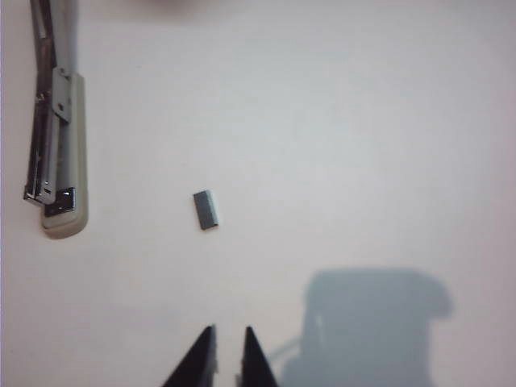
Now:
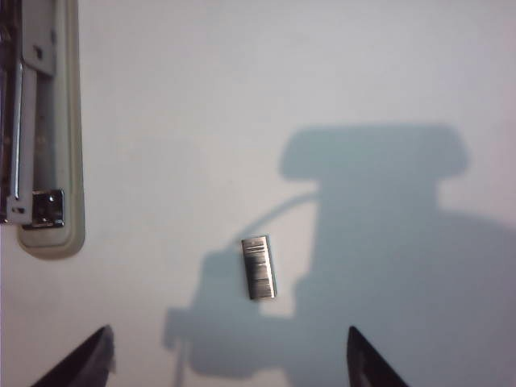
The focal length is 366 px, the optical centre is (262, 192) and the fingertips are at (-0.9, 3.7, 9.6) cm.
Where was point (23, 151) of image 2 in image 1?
[51, 159]
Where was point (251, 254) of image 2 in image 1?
[199, 201]
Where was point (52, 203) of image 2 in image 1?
[66, 197]
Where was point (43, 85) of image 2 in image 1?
[62, 127]
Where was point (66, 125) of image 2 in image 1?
[77, 149]
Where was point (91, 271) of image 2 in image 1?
[91, 240]
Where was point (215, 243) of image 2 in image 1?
[176, 200]
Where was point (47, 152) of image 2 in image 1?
[64, 166]
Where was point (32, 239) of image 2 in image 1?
[51, 222]
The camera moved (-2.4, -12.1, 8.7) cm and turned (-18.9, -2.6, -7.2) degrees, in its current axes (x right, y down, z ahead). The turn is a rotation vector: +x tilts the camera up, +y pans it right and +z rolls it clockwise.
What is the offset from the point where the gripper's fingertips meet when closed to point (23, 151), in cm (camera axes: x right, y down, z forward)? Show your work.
Match in image 1: (51, 159)
Lens distortion: small
Corrected for the turn = (51, 159) rotated by (18.9, 2.6, 7.2) degrees = (67, 3)
Disparity in y = 3 − 151 = -148 px
Pixels from centre = 3 − 192 = -189 px
Depth = (focal length × move down − pixels from centre × move ahead) ÷ disparity = (366 × (-12.1) − (-189) × 8.7) ÷ (-148) = (-4428.6 − (-1644.3)) ÷ (-148) = -2784.3 ÷ (-148) = 18.8 cm
Right of the camera = (x − centre x) × depth ÷ focal length = (23 − 262) × 18.8 ÷ 366 = -12.3 cm
Down from the camera = (y − centre y) × depth ÷ focal length = (151 − 192) × 18.8 ÷ 366 = -2.1 cm
Offset = (right, down, depth) − fingertips = (-12.3, -2.1, 18.8) − (-0.9, 3.7, 9.6) = (-11.4, -5.8, 9.2) cm
Between the fingers? no
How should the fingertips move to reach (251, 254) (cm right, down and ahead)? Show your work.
Match in image 1: (199, 201)
Lens distortion: small
Corrected for the turn = (199, 201) rotated by (18.9, 2.6, 7.2) degrees = (221, 70)
Disparity in y = 70 − 254 = -184 px
Pixels from centre = 70 − 192 = -122 px
Depth = (focal length × move down − pixels from centre × move ahead) ÷ disparity = (366 × (-12.1) − (-122) × 8.7) ÷ (-184) = (-4428.6 − (-1061.4)) ÷ (-184) = -3367.2 ÷ (-184) = 18.3 cm
Right of the camera = (x − centre x) × depth ÷ focal length = (251 − 262) × 18.3 ÷ 366 = -0.6 cm
Down from the camera = (y − centre y) × depth ÷ focal length = (254 − 192) × 18.3 ÷ 366 = 3.1 cm
Offset = (right, down, depth) − fingertips = (-0.6, 3.1, 18.3) − (-0.9, 3.7, 9.6) = (0.3, -0.6, 8.7) cm
Between the fingers? no
